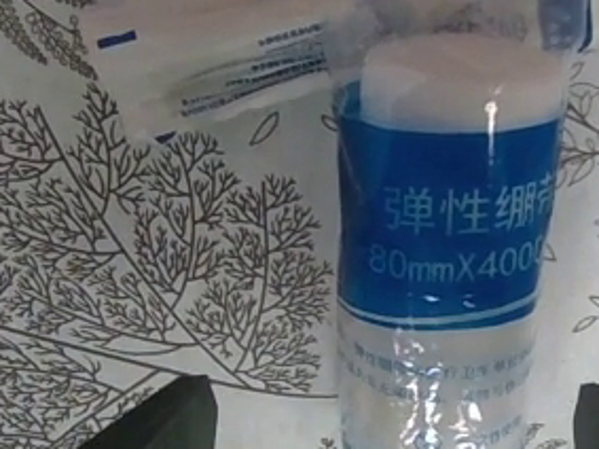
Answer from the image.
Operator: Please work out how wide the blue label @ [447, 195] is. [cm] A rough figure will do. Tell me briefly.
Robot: The breadth of the blue label @ [447, 195] is about 3 centimeters.
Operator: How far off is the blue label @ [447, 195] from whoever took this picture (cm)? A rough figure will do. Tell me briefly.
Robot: Looking through the camera, the blue label @ [447, 195] is about 13 centimeters away.
